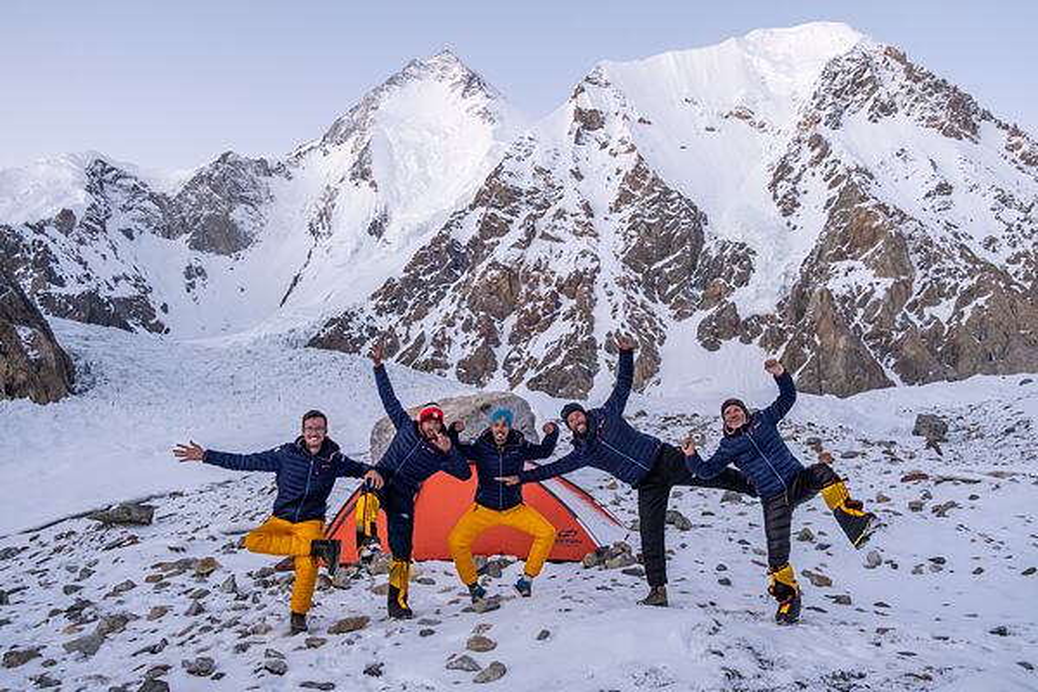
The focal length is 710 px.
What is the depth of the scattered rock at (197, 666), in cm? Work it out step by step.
Endpoints: (183, 667), (215, 665)
Actual span ≈ 30.8 cm
Span in pixels = √((215 − 183)² + (667 − 665)²) = 32 px
Depth = focal length × actual span ÷ span in pixels = 710 × 30.8 ÷ 32 = 683.4 cm
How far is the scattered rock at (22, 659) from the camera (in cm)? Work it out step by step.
Endpoints: (0, 663), (39, 654)
Actual span ≈ 43.7 cm
Span in pixels = √((39 − 0)² + (663 − 654)²) = 40 px
Depth = focal length × actual span ÷ span in pixels = 710 × 43.7 ÷ 40 = 775.7 cm
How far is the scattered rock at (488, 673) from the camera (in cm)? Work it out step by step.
Endpoints: (475, 683), (503, 663)
Actual span ≈ 29.3 cm
Span in pixels = √((503 − 475)² + (683 − 663)²) = 34 px
Depth = focal length × actual span ÷ span in pixels = 710 × 29.3 ÷ 34 = 611.9 cm
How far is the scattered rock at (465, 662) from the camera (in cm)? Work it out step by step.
Endpoints: (447, 662), (481, 666)
Actual span ≈ 30.5 cm
Span in pixels = √((481 − 447)² + (666 − 662)²) = 34 px
Depth = focal length × actual span ÷ span in pixels = 710 × 30.5 ÷ 34 = 636.9 cm
